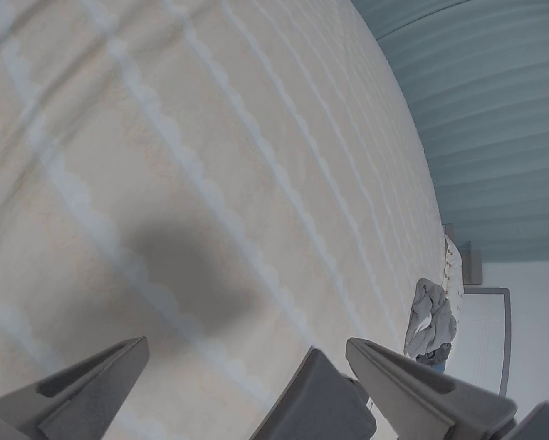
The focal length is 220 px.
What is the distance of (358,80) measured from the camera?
424 mm

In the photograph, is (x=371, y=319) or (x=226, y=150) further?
(x=371, y=319)

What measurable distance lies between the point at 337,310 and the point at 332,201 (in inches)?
5.27

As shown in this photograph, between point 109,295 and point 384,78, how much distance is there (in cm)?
92.4

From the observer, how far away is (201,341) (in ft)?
0.435

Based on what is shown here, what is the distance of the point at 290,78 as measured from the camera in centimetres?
24.6

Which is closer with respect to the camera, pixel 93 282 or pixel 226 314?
pixel 93 282

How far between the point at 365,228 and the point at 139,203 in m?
0.305

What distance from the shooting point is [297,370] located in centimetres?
19.3

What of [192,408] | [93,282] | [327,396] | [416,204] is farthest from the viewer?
[416,204]

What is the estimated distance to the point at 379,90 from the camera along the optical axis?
0.541 metres

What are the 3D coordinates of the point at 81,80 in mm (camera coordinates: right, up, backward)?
(-122, 97, -94)

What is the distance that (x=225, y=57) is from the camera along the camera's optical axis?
181mm

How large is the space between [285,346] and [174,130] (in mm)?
208

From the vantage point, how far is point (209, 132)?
0.160m

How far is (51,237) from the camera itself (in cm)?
8.0

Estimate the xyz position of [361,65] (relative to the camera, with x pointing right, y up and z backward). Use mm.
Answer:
(231, 394, -479)

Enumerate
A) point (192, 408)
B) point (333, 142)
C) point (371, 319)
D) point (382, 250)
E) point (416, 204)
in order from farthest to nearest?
point (416, 204)
point (382, 250)
point (371, 319)
point (333, 142)
point (192, 408)

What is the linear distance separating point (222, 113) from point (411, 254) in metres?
0.555

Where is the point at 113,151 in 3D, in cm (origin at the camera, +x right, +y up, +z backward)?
(-9.8, 4.5, -11.0)

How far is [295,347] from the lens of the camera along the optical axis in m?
0.195

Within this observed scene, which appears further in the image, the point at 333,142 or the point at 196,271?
the point at 333,142
